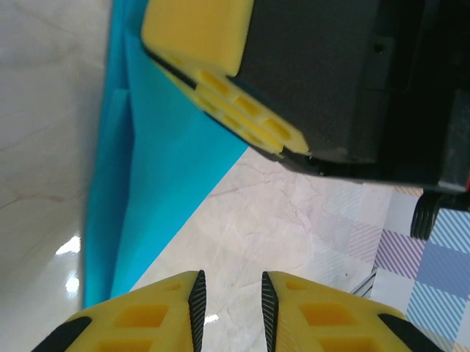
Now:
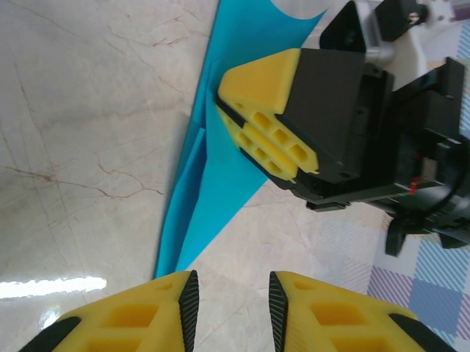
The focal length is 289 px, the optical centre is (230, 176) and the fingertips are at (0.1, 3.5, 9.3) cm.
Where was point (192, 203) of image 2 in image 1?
[120, 205]
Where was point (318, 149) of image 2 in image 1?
[305, 129]
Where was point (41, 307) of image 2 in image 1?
out of view
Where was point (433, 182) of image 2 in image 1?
out of view
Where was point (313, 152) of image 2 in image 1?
[297, 132]
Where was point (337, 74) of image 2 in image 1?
out of view
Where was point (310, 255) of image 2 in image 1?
[309, 235]
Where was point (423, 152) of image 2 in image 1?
out of view
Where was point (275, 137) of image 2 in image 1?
[239, 106]
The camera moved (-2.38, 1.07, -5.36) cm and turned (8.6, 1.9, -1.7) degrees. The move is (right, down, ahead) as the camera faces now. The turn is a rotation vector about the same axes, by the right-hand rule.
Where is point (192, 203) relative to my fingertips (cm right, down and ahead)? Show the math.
Match in image 1: (120, 205)
Lens distortion: small
Without the rotation = (120, 205) rotated by (-8.6, -1.9, 1.7) degrees = (104, 247)
Disparity in x = 104 - 192 = -88 px
Pixels from centre = 104 - 230 = -126 px
Depth = (focal length × move right - pixels from centre × move ahead) / disparity = (289 × (-2.38) - (-126) × (-5.36)) / (-88) = (-687.82 - 675.36) / (-88) = -1363.18 / (-88) = 15.5 cm
Right of the camera = (x - centre x) × depth / focal length = (192 - 230) × 15.5 / 289 = -2.0 cm
Down from the camera = (y - centre y) × depth / focal length = (203 - 176) × 15.5 / 289 = 1.4 cm
From the fingertips = (right, down, depth) - fingertips = (-2.0, 1.4, 15.5) - (0.1, 3.5, 9.3) = (-2.1, -2.1, 6.2) cm
Between the fingers? no
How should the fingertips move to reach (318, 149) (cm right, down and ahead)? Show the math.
Match in image 1: (305, 129)
Lens distortion: small
Without the rotation = (305, 129) rotated by (-8.6, -1.9, 1.7) degrees = (295, 175)
Disparity in y = 175 - 149 = 26 px
Pixels from centre = 175 - 176 = -1 px
Depth = (focal length × move down - pixels from centre × move ahead) / disparity = (289 × 1.07 - (-1) × (-5.36)) / 26 = (309.23 - 5.36) / 26 = 303.87 / 26 = 11.7 cm
Right of the camera = (x - centre x) × depth / focal length = (318 - 230) × 11.7 / 289 = 3.6 cm
Down from the camera = (y - centre y) × depth / focal length = (149 - 176) × 11.7 / 289 = -1.1 cm
From the fingertips = (right, down, depth) - fingertips = (3.6, -1.1, 11.7) - (0.1, 3.5, 9.3) = (3.5, -4.6, 2.4) cm
Between the fingers? no
